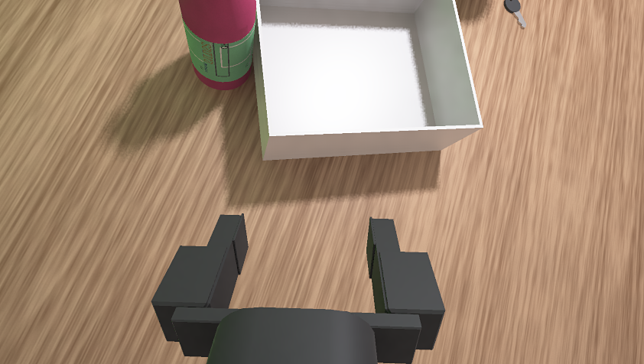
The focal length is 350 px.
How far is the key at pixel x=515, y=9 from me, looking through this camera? 40.3 centimeters
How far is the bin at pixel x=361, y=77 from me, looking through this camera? 33.6 centimeters
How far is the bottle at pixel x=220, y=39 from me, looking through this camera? 23.4 centimeters
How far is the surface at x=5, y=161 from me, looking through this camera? 25.4 centimeters
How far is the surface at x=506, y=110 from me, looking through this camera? 37.2 centimeters
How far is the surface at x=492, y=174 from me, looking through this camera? 35.0 centimeters
